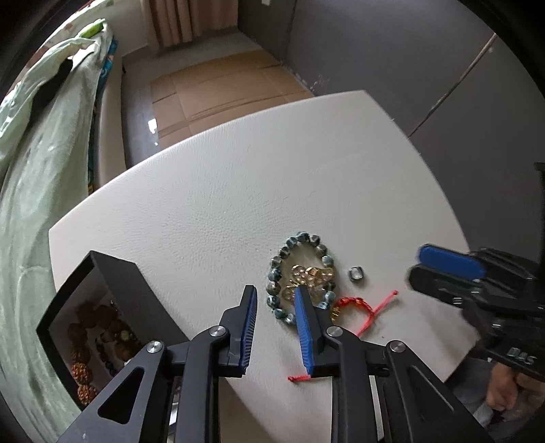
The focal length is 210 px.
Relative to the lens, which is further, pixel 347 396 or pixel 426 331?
pixel 426 331

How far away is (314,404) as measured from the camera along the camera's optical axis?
0.129 metres

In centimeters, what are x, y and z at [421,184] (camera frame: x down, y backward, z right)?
(-5.8, -18.5, 16.3)

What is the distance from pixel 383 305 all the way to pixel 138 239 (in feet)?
0.697

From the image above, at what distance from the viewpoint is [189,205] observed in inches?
6.29

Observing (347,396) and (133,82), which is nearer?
(347,396)

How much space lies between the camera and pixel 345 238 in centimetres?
16.5

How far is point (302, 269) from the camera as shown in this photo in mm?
154

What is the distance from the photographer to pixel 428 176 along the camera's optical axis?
0.188 m

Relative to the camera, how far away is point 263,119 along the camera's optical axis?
0.186m

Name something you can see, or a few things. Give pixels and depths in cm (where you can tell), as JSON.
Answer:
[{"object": "red cord bracelet", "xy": [361, 308]}, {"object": "dark wall", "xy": [409, 68]}, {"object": "pale green quilt", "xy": [41, 170]}, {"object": "white table", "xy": [221, 204], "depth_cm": 16.2}, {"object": "silver ring", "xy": [356, 273]}, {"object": "black box", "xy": [102, 307], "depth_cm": 11.3}]

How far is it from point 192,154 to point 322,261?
0.479ft

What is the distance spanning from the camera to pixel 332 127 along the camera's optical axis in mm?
191

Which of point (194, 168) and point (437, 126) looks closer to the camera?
point (194, 168)

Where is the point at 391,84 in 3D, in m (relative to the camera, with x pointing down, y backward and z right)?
(-0.452, -0.424, 0.348)

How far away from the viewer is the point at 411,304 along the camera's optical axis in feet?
0.512

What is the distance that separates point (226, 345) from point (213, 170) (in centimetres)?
14.2

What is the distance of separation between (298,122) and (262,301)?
0.170 meters
